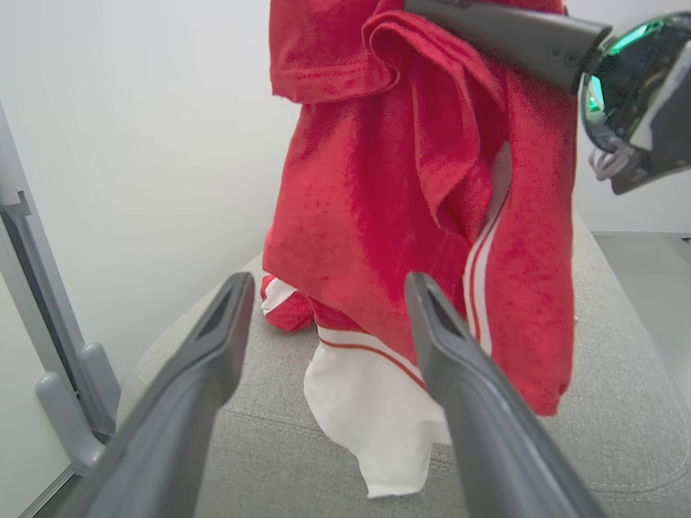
Operator: For this image, determine the depth of the hanging jersey @ (390, 180).
A) 116 mm B) 202 mm C) 66 mm D) 38 mm
Robot: B
Operator: Say the depth of the spot at pixel (336, 96).
A) 384 mm B) 188 mm C) 269 mm
Robot: B
Operator: Under 800 mm from the camera, the spot at pixel (285, 448)?
A) No B) Yes
Robot: B
